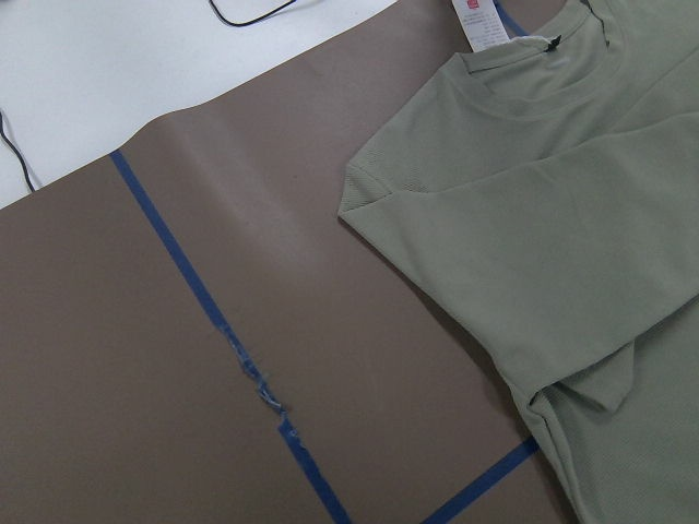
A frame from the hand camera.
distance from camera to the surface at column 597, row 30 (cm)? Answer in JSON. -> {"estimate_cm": 51.0}
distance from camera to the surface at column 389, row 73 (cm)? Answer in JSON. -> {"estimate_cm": 49.0}
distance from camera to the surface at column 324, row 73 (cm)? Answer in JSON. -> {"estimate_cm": 49.0}
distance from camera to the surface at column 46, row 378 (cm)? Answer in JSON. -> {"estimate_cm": 38.0}
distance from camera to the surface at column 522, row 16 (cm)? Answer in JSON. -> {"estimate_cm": 51.8}
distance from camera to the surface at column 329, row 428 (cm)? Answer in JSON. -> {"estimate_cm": 36.5}
